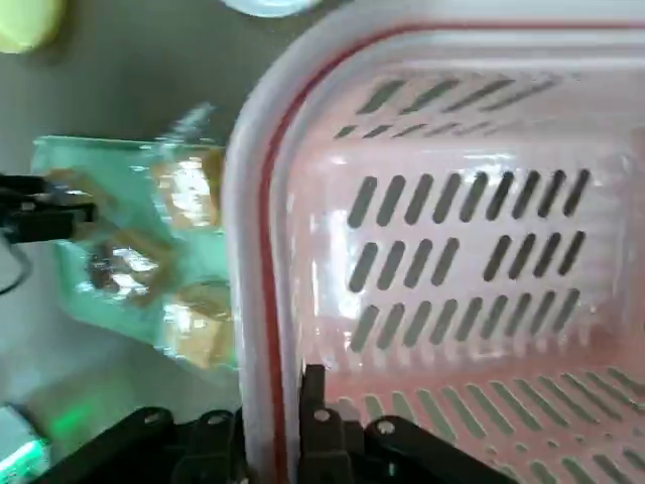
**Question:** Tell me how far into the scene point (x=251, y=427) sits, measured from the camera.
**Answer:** 105 mm

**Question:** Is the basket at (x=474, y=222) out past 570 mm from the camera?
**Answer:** nope

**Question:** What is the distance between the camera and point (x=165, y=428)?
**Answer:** 101 mm

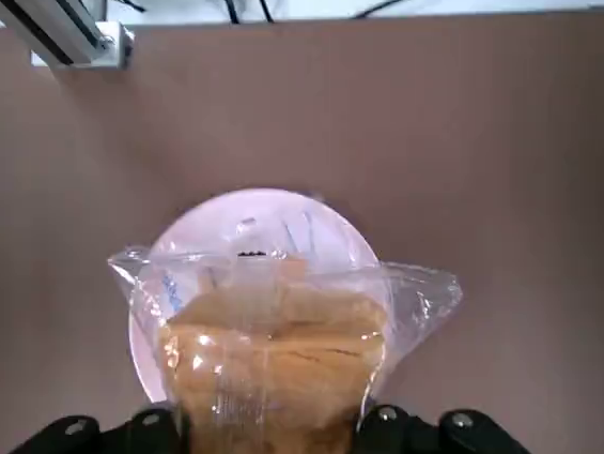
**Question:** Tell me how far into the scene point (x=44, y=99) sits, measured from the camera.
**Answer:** 343 mm

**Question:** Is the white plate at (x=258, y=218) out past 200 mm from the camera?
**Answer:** yep

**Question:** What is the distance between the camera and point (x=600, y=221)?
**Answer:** 318 mm

